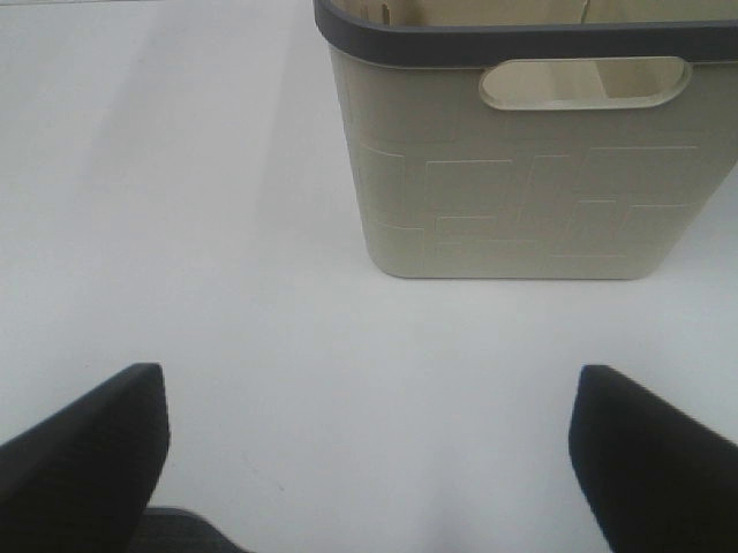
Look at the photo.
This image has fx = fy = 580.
Can you tell how far the beige basket @ (519, 173) is from the camera? Answer in mm. Answer in a sentence.

The beige basket @ (519, 173) appears at a camera distance of 258 millimeters.

Is the beige basket @ (519, 173) left or right of the robot hand? Answer in a sentence.

The lateral correction needed for the beige basket @ (519, 173) is to the right.

